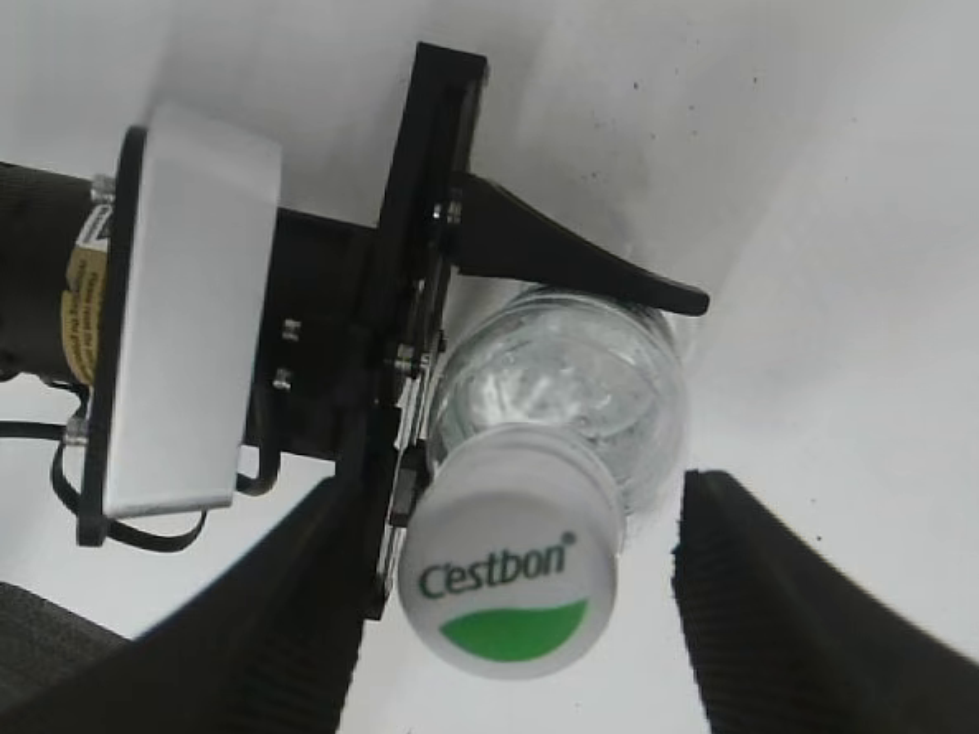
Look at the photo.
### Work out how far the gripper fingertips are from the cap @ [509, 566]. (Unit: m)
0.007 meters

